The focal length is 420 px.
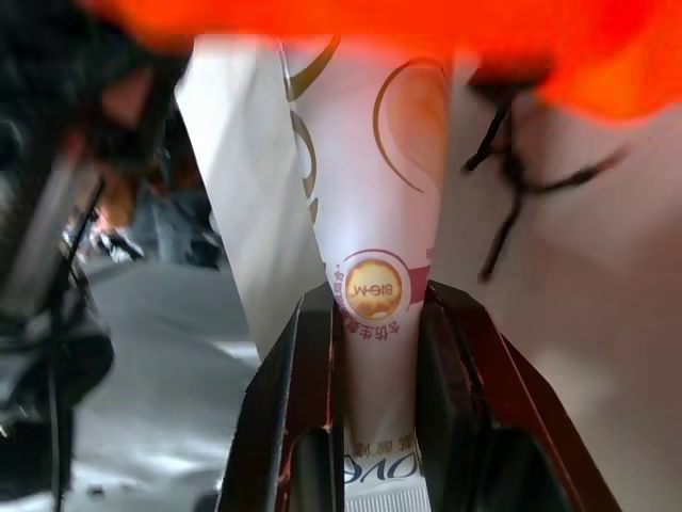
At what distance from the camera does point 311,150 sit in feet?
0.232

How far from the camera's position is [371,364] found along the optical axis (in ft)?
0.241

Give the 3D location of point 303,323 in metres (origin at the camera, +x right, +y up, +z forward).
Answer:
(-0.005, -0.012, 0.072)

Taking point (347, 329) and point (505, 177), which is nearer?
point (347, 329)

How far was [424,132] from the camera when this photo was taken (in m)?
0.067

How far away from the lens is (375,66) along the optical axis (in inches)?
2.49

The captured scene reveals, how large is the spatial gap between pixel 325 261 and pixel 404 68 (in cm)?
3.4

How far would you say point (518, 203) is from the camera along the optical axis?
0.107m

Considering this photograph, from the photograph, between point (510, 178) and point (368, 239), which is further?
point (510, 178)

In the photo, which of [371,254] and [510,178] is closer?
[371,254]

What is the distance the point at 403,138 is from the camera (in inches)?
2.58

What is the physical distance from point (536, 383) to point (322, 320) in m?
0.035

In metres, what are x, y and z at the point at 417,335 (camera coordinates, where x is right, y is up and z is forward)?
(0.015, -0.014, 0.074)

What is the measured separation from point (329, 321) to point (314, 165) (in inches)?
1.05

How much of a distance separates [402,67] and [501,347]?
1.81 inches

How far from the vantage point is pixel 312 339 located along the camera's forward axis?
2.67 inches

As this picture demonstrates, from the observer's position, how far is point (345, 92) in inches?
2.55

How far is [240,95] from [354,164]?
230mm

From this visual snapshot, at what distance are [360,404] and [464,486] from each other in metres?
0.022

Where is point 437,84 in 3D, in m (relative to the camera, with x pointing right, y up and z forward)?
(0.016, 0.027, 0.067)

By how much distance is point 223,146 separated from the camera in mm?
295
